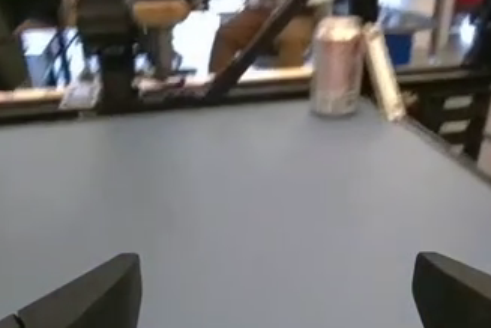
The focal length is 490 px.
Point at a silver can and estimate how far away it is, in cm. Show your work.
Pixel: (337, 44)
Edge pixels: (333, 114), (340, 16)
Span in the image = √((340 - 333)² + (114 - 16)²) = 98 px
Physical span ≈ 12.8 cm
Depth = focal length · physical span / span in the image = 490 · 12.8 / 98 = 64.0 cm
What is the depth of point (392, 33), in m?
3.566
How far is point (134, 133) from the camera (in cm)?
65.3
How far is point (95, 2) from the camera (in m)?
0.634
